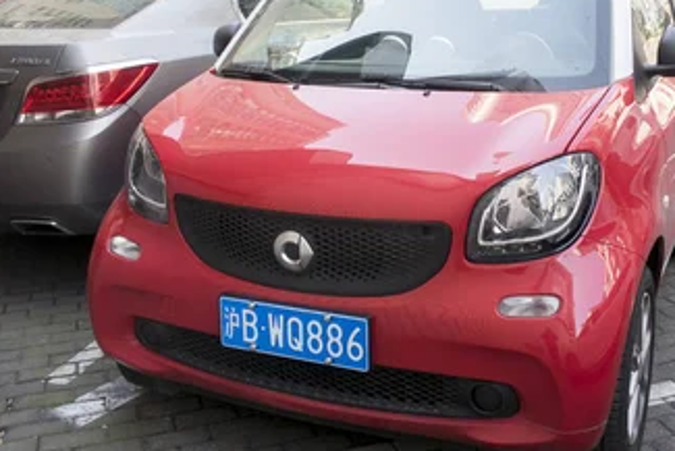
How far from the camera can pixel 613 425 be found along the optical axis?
2.63 m

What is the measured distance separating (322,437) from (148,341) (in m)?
0.68

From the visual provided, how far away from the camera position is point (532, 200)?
249 cm

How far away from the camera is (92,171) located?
403cm

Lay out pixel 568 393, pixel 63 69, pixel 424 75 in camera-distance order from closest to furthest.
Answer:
pixel 568 393
pixel 424 75
pixel 63 69

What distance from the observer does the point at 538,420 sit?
8.07 feet

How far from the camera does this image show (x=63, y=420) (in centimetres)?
339

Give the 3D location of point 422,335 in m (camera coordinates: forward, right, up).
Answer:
(2.47, 0.23, -0.29)

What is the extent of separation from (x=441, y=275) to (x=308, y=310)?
38cm

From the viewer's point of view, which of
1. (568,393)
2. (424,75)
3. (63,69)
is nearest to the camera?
(568,393)

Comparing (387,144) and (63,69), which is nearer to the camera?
(387,144)

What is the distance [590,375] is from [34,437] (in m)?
1.93

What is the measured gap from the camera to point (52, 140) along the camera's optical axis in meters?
4.00

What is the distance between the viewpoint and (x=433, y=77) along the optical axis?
120 inches

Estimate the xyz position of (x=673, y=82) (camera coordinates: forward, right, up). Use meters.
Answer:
(3.69, 1.38, 0.59)

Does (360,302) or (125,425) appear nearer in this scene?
(360,302)

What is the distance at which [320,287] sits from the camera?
2567 mm

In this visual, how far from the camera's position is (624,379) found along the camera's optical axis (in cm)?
262

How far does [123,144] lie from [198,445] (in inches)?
59.8

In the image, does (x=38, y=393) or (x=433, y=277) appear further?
(x=38, y=393)

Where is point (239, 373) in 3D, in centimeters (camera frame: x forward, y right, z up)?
(282, -29, -44)

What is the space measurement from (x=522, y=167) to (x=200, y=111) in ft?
3.74

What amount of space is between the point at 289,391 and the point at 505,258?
0.76m
